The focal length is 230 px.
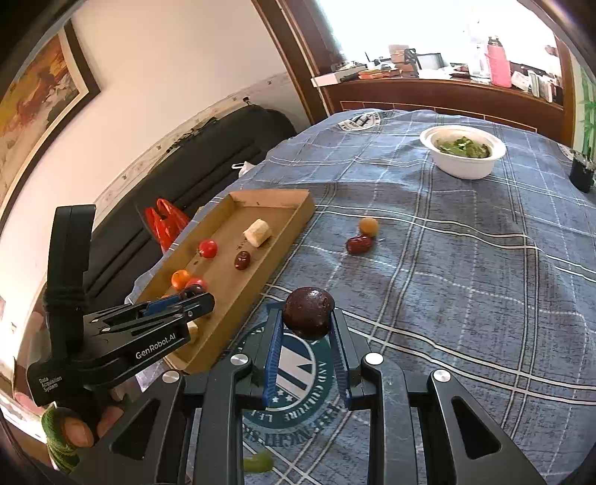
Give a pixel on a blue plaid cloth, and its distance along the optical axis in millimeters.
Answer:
(447, 299), 190 millimeters

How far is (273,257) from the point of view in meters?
0.288

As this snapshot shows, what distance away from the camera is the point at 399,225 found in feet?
0.893

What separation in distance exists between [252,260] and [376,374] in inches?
10.96

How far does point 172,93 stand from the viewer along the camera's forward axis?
101.1cm

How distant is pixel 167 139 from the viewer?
3.712 feet

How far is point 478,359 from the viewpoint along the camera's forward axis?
0.140 metres

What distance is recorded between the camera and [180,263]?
0.380 meters

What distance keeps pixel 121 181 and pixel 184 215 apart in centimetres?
59.2

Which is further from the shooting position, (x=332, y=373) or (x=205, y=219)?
(x=205, y=219)

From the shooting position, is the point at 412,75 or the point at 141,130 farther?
the point at 141,130

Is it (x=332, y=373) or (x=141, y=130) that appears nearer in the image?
(x=332, y=373)

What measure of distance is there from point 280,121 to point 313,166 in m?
1.041

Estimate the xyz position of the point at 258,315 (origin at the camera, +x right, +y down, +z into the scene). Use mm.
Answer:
(-53, 69, 260)

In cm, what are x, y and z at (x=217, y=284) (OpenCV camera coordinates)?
(-12.7, 4.1, 31.9)

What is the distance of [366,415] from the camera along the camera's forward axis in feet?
0.497

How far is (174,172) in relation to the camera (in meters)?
1.075
